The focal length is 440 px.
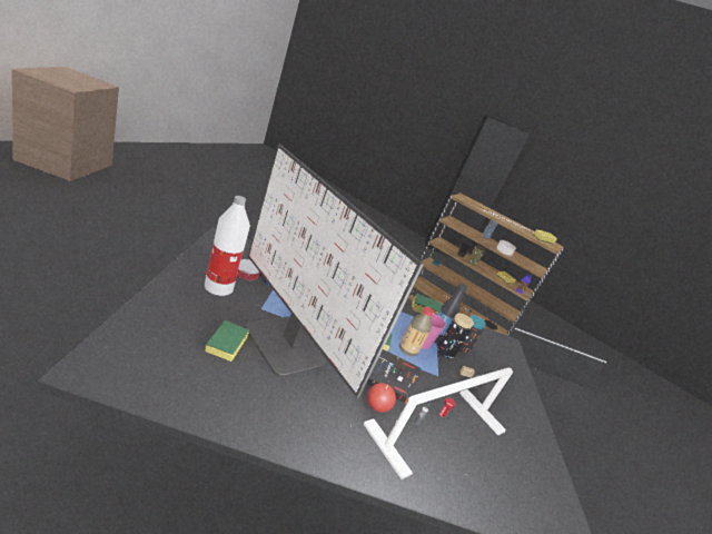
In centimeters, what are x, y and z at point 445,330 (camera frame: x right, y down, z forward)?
(30.9, 22.0, 151.4)

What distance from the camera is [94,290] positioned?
7.398 feet

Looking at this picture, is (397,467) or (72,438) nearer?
(397,467)

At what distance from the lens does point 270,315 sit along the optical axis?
135.3cm

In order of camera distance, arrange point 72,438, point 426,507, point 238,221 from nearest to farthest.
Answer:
point 426,507, point 238,221, point 72,438

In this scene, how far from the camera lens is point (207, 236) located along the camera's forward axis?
1625mm

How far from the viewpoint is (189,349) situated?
3.666 ft

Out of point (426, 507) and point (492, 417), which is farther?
point (492, 417)

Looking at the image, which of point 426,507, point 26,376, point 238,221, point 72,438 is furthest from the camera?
point 26,376

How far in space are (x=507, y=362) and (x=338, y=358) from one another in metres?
0.807

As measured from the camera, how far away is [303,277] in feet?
3.813

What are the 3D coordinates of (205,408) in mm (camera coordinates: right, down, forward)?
(-337, 317, 983)

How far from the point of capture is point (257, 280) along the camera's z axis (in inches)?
58.61

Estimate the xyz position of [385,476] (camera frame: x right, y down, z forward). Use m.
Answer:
(0.067, 0.475, 0.994)

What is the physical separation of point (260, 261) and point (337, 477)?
65.3cm

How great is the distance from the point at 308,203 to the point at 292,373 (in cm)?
44.8

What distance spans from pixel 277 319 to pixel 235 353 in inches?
8.35

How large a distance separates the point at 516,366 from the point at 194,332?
111.3cm

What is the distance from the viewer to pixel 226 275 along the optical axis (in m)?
1.320

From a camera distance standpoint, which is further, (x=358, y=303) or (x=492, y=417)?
(x=492, y=417)

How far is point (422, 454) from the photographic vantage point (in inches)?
42.79

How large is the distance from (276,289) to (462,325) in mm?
604

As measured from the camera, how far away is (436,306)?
1688 mm
